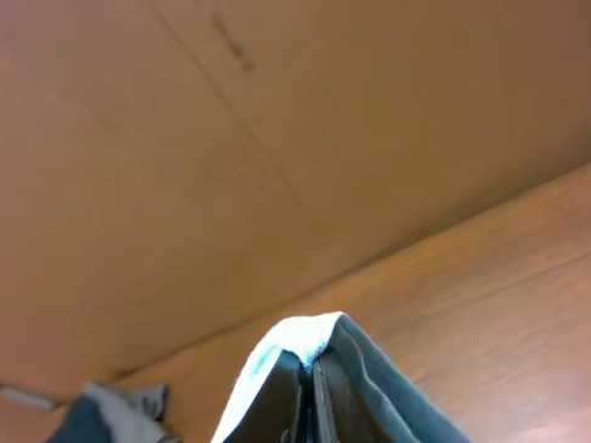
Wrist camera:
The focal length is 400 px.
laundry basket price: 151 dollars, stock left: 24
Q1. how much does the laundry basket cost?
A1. 151 dollars

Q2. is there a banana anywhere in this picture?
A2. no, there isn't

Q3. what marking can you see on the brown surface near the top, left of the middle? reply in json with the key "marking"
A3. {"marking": "short dark mark"}

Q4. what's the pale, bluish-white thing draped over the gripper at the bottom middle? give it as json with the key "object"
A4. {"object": "cloth"}

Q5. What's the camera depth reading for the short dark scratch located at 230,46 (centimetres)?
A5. 47.5 cm

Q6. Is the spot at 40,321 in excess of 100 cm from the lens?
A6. no

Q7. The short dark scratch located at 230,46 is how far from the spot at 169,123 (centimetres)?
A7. 13.3 cm

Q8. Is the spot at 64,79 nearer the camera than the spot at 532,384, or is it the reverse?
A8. the spot at 64,79

